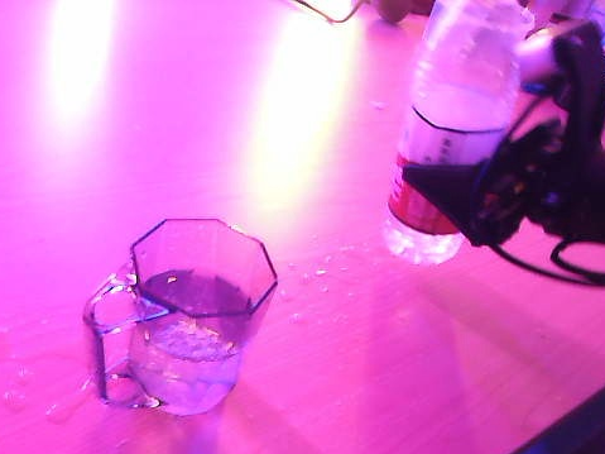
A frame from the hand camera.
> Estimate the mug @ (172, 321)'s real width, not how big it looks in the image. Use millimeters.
87mm.
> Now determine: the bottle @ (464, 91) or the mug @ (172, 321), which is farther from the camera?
The bottle.
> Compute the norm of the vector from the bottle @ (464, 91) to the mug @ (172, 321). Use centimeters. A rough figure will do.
26cm.
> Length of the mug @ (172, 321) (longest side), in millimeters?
125mm.
